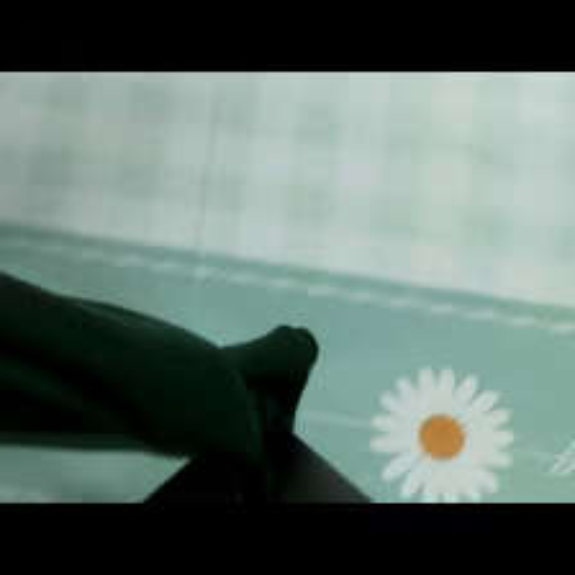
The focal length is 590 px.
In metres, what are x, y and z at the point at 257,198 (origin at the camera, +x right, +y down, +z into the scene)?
(0.008, -0.112, 0.543)

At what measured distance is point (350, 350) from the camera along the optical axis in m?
0.523

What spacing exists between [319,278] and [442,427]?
0.169 m

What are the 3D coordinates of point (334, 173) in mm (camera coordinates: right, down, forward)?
(79, -136, 545)

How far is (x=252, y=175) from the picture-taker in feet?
1.793

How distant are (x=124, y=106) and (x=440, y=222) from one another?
12.35 inches

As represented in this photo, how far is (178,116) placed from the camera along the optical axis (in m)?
0.554

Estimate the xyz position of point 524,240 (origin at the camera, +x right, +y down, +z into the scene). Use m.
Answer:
(0.248, -0.072, 0.532)

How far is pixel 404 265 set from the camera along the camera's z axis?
533 mm

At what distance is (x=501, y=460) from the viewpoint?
508 millimetres

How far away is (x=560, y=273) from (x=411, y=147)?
0.574 feet

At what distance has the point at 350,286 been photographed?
0.531 metres

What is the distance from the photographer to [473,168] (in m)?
0.541

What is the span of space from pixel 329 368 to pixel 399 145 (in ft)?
0.716

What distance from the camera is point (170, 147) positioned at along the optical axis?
551mm

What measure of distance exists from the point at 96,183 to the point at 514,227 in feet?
1.264

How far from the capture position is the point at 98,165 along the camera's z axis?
1.801ft

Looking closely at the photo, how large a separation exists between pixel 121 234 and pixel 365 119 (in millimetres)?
251
